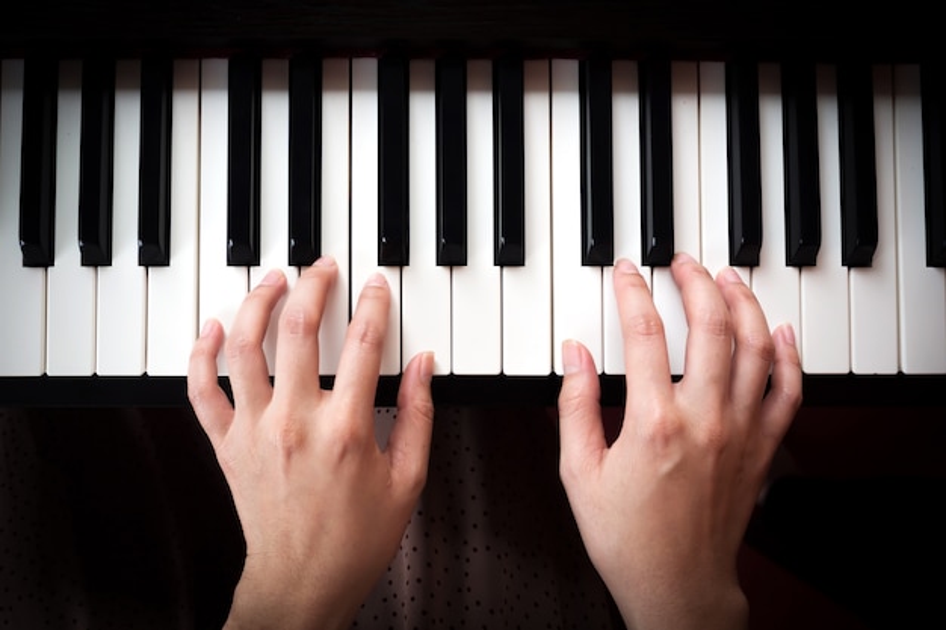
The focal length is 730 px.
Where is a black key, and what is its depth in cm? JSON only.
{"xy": [244, 163], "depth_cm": 33.3}
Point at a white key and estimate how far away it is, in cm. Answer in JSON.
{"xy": [369, 207], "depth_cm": 33.7}
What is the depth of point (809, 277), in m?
0.343
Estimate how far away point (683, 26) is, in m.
0.330
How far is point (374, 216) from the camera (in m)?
0.338
